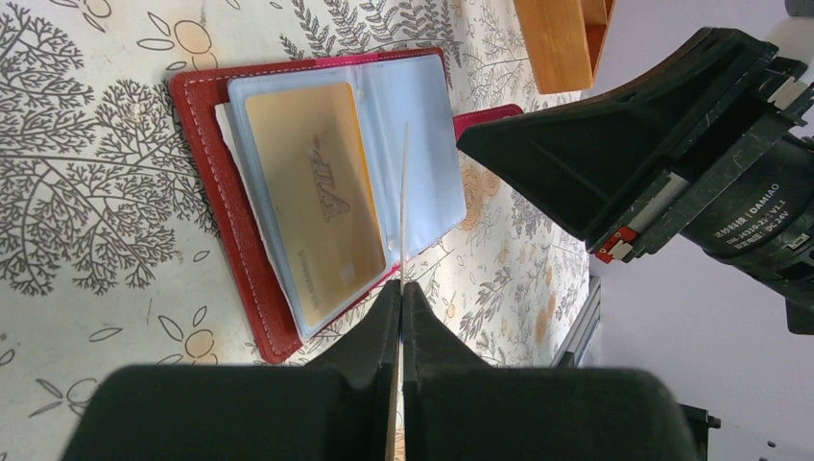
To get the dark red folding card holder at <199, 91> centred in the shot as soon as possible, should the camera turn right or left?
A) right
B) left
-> B
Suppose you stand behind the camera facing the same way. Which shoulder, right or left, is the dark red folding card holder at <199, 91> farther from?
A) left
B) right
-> B
